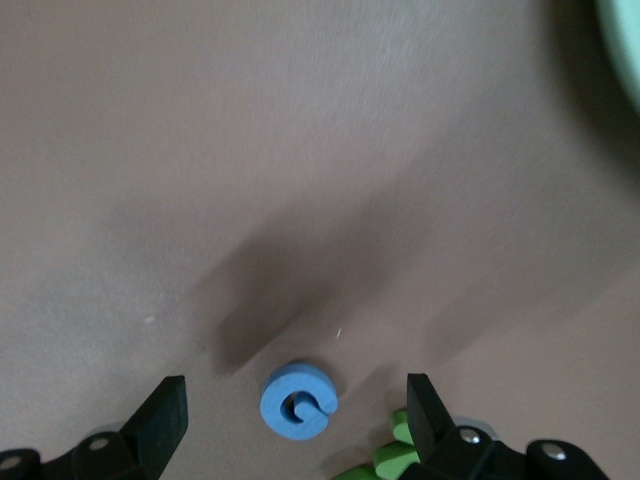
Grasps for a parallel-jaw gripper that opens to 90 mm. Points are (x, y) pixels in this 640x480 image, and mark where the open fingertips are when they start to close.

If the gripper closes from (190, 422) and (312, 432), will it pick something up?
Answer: No

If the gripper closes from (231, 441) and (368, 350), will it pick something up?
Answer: Yes

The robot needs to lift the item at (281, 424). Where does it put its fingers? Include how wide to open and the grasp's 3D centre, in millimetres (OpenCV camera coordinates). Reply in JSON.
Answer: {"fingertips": [[237, 398], [360, 400]], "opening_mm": 54, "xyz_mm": [-10, 69, 168]}

